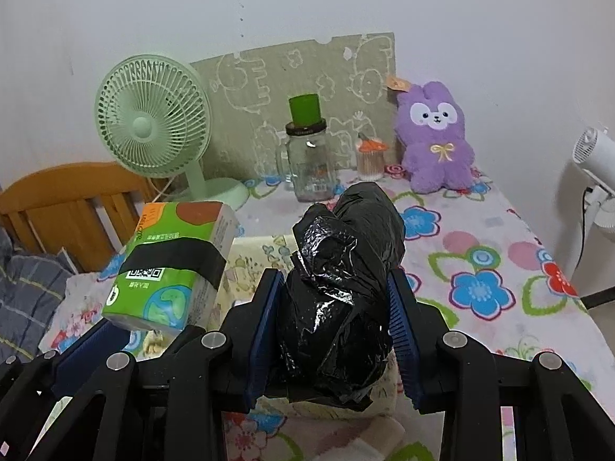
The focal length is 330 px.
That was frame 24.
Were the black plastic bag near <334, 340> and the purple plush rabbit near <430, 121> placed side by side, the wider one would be the purple plush rabbit.
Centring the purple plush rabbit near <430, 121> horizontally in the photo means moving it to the left.
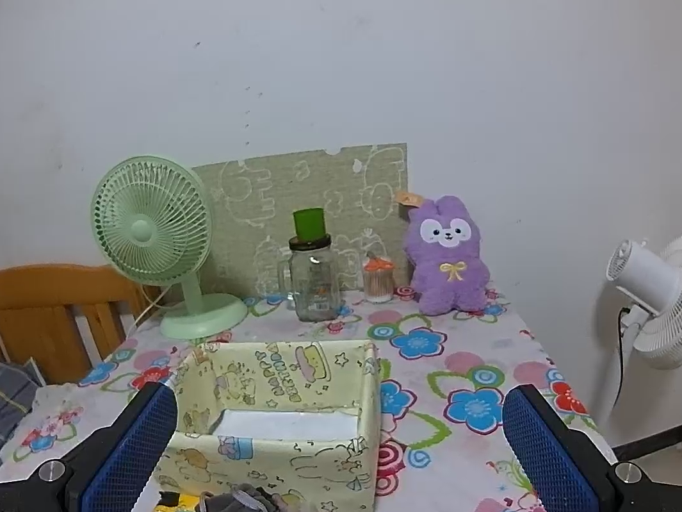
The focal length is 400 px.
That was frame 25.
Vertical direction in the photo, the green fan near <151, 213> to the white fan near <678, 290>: down.
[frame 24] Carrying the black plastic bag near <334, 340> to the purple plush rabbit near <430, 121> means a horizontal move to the right in the frame.
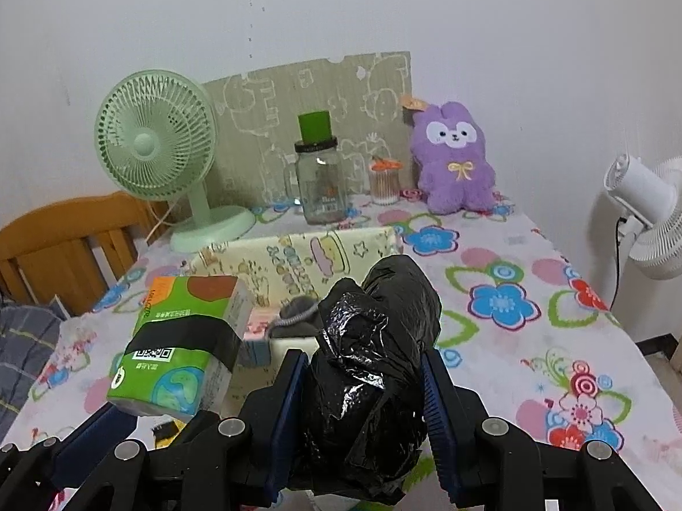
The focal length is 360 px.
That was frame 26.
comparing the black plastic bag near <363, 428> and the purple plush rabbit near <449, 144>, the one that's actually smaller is the black plastic bag.
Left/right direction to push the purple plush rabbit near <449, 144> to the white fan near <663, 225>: right.
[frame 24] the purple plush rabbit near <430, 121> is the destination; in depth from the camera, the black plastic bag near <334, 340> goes farther
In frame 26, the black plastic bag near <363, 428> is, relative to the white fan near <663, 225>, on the left.
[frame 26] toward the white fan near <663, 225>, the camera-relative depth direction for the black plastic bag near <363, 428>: farther
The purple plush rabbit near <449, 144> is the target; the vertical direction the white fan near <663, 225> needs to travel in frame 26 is up.
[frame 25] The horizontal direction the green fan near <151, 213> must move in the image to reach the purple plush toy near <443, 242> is right.
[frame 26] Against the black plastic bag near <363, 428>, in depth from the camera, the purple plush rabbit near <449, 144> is farther.
